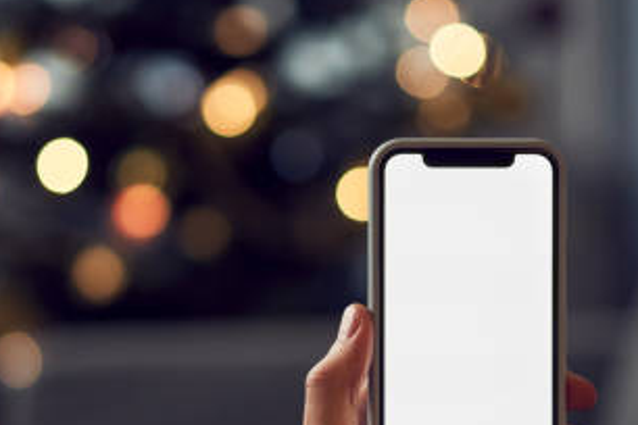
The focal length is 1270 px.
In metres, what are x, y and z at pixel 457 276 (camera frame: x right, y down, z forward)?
(0.04, 0.02, 0.39)

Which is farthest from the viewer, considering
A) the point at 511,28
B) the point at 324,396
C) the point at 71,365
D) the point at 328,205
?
the point at 511,28

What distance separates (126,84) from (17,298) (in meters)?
0.31

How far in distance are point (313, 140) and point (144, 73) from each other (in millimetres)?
241

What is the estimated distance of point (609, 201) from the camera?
2341 mm

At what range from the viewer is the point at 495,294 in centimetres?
39

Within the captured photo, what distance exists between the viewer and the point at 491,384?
384 mm

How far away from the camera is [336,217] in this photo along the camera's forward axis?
142 cm

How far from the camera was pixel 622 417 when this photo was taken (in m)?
0.61

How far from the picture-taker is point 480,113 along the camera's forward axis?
1.20 metres

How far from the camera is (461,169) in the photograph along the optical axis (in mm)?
396

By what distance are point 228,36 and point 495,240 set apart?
1.25m

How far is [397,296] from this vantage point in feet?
1.28

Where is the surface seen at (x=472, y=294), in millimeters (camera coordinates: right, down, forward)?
(47, 25, 389)

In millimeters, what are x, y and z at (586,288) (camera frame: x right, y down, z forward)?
(409, 116, 1929)

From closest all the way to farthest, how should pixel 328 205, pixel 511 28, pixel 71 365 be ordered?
1. pixel 71 365
2. pixel 328 205
3. pixel 511 28

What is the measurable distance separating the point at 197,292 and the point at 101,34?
355 mm

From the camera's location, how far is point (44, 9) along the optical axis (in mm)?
1636

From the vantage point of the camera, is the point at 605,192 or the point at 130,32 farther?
the point at 605,192

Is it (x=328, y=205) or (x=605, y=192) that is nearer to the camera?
(x=328, y=205)

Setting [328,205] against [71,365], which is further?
[328,205]

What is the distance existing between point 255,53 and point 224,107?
37 centimetres

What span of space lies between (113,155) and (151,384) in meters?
0.46
